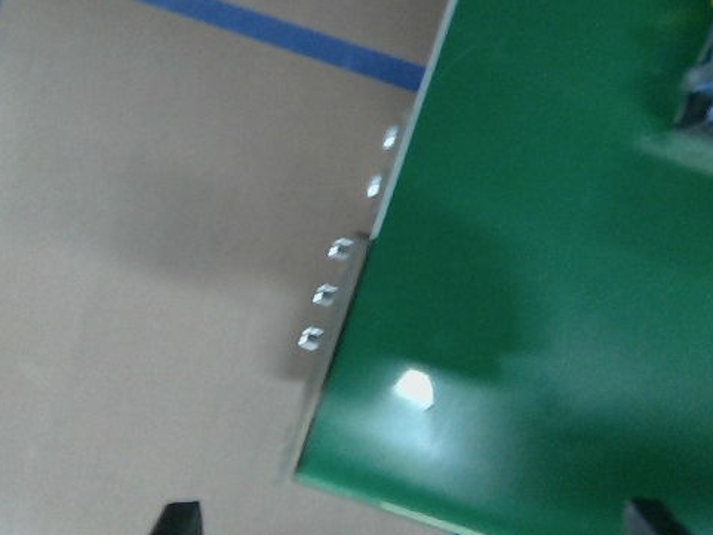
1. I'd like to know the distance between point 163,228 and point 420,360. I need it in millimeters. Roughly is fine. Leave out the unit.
124
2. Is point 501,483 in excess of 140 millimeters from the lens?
yes
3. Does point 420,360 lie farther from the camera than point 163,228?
no
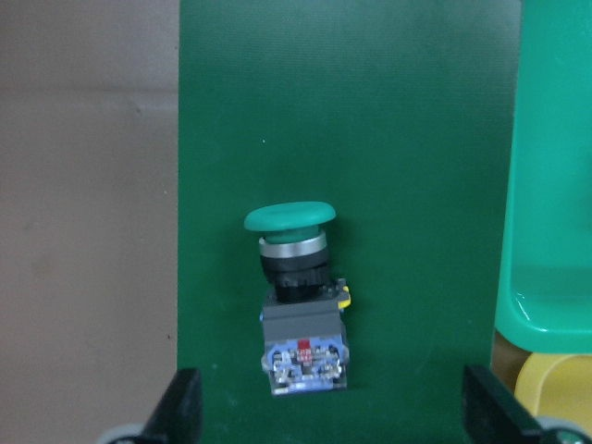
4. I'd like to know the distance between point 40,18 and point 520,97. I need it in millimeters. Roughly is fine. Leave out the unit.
292
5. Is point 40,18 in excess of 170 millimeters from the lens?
yes
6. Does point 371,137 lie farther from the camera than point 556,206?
no
